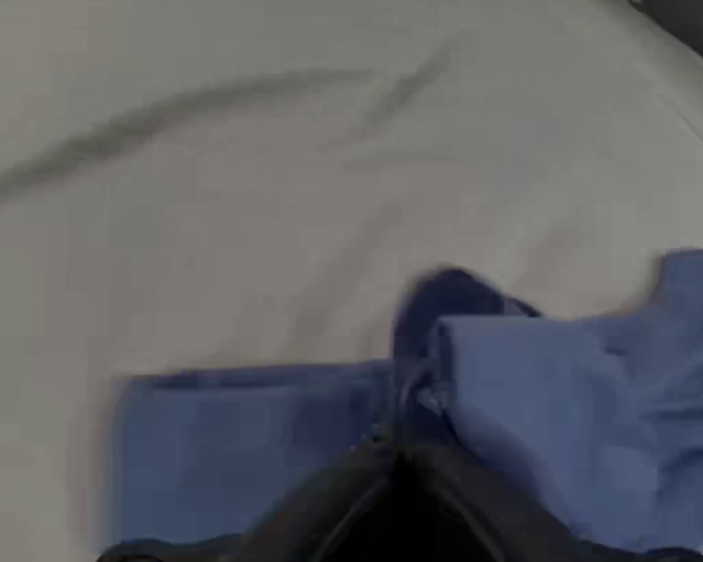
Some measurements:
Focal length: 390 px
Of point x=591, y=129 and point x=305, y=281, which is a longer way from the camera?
point x=591, y=129
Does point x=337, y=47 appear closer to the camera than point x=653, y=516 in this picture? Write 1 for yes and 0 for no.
0
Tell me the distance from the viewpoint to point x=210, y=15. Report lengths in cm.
approximately 31.4 cm
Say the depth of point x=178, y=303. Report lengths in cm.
approximately 16.6 cm
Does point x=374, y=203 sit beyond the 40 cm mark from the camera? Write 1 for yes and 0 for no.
0
